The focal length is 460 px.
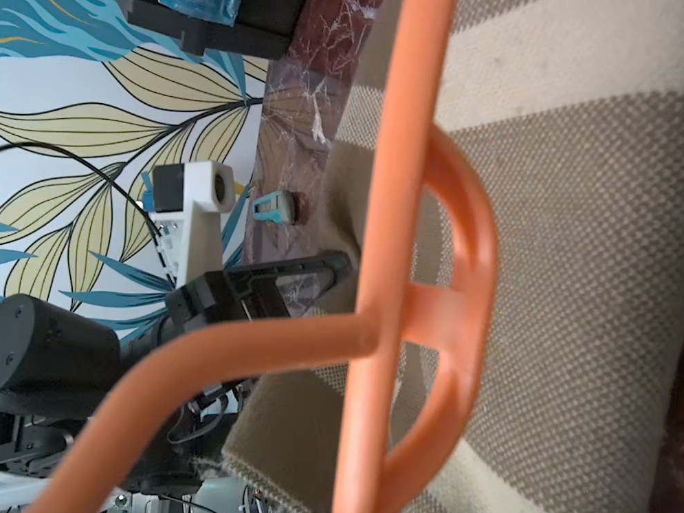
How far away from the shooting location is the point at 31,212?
64.2cm

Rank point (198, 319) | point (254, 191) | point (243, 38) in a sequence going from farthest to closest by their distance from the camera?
1. point (254, 191)
2. point (243, 38)
3. point (198, 319)

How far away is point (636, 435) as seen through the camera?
11.8 centimetres

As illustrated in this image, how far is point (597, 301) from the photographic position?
0.402 ft

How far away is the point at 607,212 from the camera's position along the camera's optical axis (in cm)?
12.0

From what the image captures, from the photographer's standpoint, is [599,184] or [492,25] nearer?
[599,184]

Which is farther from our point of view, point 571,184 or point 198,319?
point 198,319

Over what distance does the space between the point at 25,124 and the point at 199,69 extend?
0.751 feet

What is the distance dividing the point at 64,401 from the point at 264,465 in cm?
15.1

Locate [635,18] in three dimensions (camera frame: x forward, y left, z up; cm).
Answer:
(11.9, -7.5, 5.6)

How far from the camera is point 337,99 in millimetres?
400

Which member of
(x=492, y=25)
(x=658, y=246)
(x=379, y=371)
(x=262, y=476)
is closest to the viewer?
(x=379, y=371)

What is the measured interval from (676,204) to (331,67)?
1.156 feet

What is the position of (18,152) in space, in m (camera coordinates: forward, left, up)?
(0.612, 0.421, 0.125)

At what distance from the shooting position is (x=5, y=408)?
10.39 inches

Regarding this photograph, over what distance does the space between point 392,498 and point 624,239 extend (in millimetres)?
85

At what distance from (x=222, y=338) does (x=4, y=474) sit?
39.5cm

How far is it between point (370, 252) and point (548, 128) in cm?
9.0

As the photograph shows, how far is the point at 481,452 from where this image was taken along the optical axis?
0.156 metres

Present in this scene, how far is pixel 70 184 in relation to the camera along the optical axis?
0.649m

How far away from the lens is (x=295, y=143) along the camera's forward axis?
500 mm

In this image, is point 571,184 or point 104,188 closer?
point 571,184

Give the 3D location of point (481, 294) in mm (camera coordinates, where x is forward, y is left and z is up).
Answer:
(83, -25, -7)
